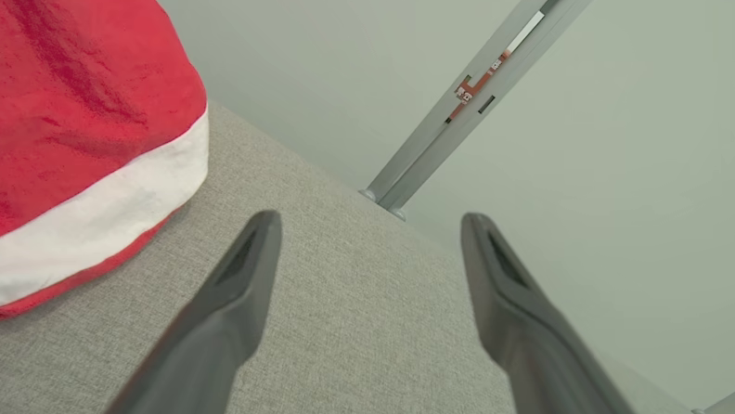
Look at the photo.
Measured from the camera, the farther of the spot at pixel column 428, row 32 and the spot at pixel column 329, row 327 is the spot at pixel column 428, row 32.
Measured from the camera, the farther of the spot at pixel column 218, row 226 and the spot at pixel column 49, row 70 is the spot at pixel column 218, row 226.
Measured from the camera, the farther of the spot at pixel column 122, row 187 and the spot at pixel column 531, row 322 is the spot at pixel column 122, row 187.
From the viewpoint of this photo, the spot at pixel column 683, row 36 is 0.671 m away.
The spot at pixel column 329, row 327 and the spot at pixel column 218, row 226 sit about 0.099 m from each other.
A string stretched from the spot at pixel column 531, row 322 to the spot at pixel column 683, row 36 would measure 0.791 m.
